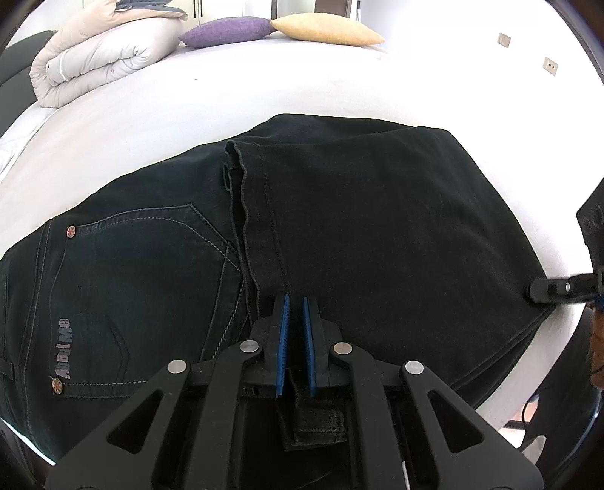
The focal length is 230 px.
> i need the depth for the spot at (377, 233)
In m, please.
0.150 m
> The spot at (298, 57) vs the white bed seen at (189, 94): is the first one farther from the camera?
yes
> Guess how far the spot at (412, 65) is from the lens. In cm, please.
51.6 cm
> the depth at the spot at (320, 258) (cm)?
14.5 cm
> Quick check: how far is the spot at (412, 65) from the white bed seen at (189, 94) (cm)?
68.3 cm
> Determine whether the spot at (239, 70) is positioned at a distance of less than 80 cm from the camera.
yes
